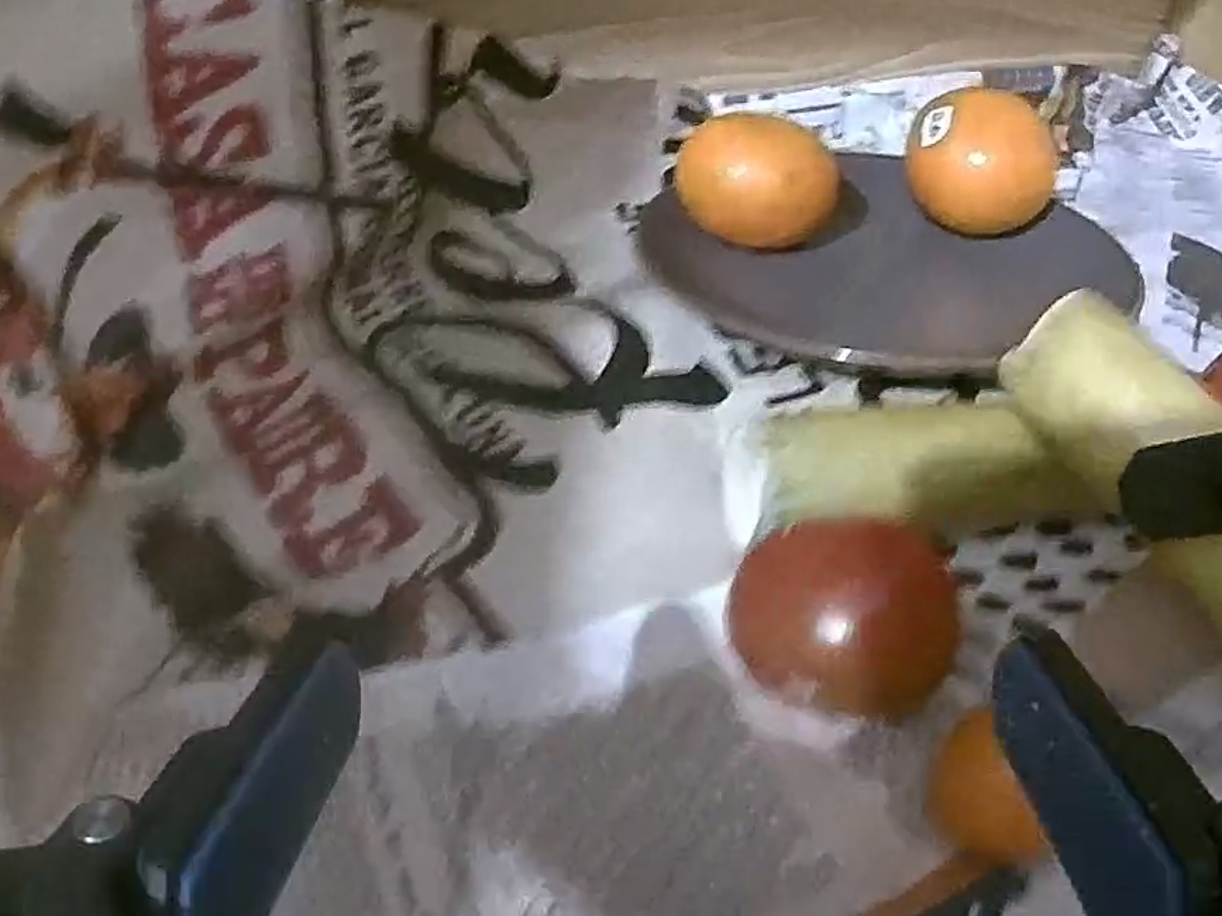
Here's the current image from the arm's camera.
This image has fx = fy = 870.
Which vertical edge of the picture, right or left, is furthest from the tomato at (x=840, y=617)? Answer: left
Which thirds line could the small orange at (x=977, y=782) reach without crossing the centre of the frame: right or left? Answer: right
